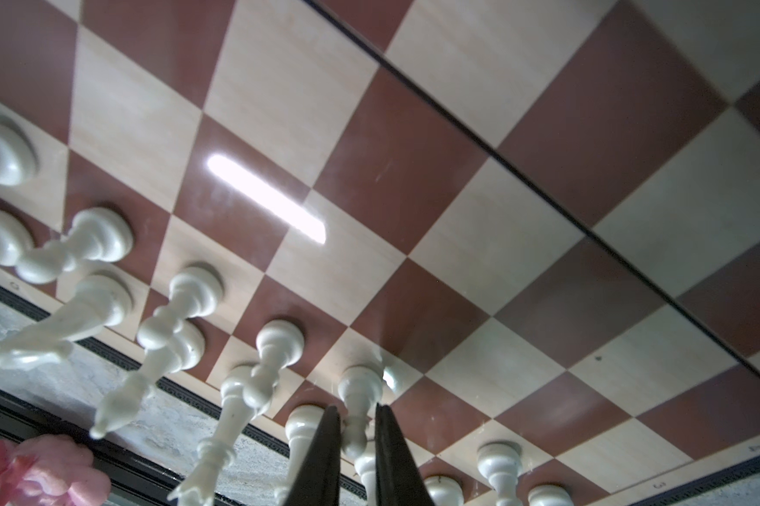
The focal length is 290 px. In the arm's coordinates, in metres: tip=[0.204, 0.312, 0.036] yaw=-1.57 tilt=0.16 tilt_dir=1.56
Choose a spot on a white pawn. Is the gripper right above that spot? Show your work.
White pawn: pixel (100, 238)
Where the gripper would land: (352, 421)
Offset right in the image ≈ -0.076 m
Offset up in the image ≈ 0.053 m
Image right, in the arm's axes = (cos(yaw), sin(yaw)) = (cos(-1.57), sin(-1.57)) = (0.001, -1.000)
Image up, in the arm's axes = (-sin(yaw), cos(yaw)) = (1.000, 0.001)
Move = offset right × image right + offset up × image up = -0.076 × (0.001, -1.000) + 0.053 × (1.000, 0.001) = (0.053, 0.076) m
Target = tip + move = (0.204, 0.312) + (0.053, 0.076) = (0.257, 0.388) m
Length of the move = √(0.053² + 0.076²) = 0.093 m
Lined up (within 0.02 m)? 0.093 ≥ 0.02, so no
